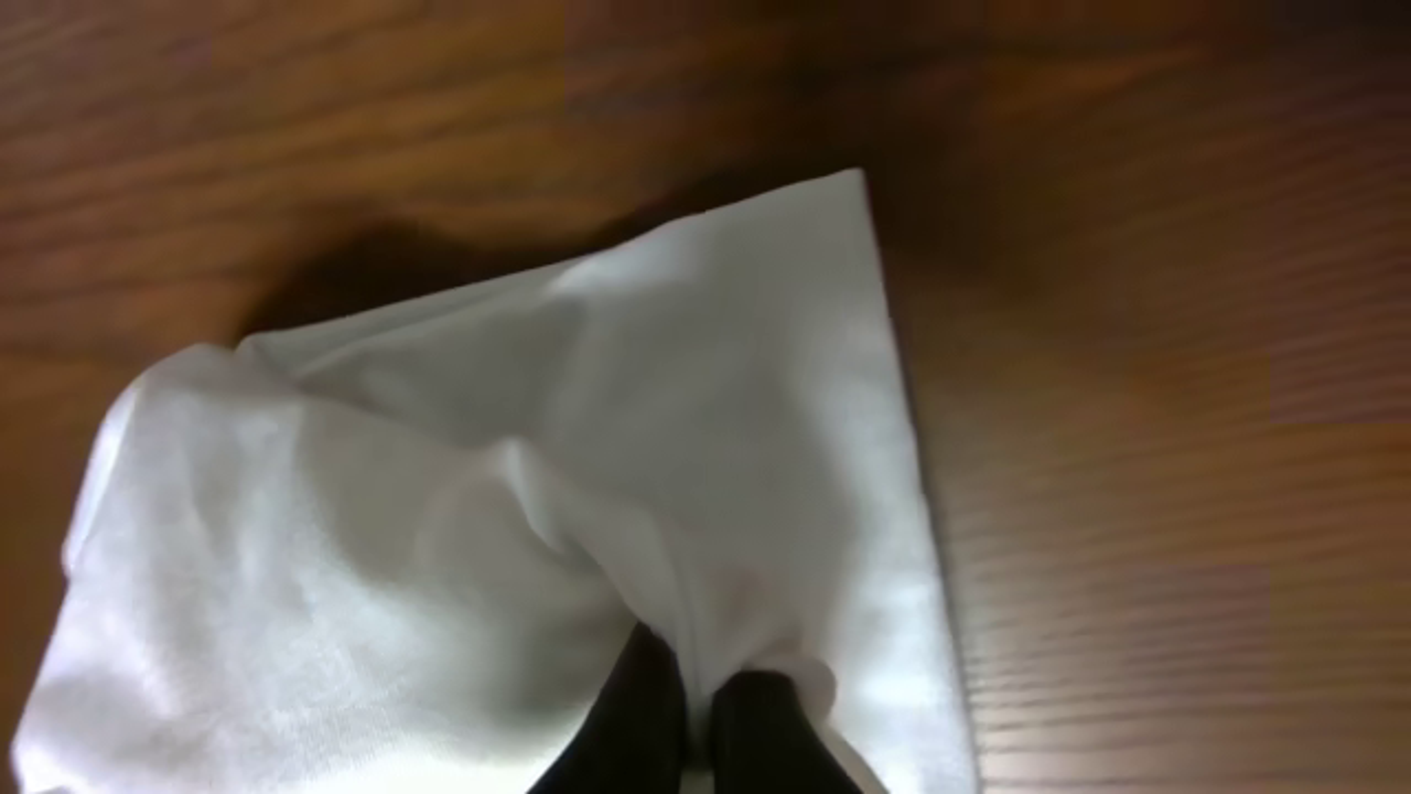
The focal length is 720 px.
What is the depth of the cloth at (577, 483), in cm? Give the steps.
True span ≈ 18.1 cm
Endpoints: (87, 483), (918, 483)
Apparent span = 918 - 87 = 831 px
Distance = focal length × true span / apparent span = 720 × 18.1 / 831 = 15.7 cm
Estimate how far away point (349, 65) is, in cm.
17.7
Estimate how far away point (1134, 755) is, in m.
0.16
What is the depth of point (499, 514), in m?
0.14
